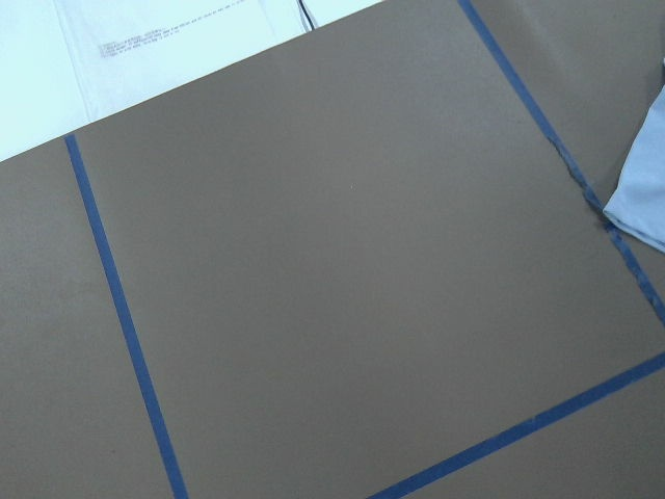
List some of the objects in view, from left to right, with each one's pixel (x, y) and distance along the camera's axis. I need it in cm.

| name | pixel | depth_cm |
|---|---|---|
| white paper sheet | [68, 66] | 62.0 |
| light blue cloth | [637, 207] | 42.7 |

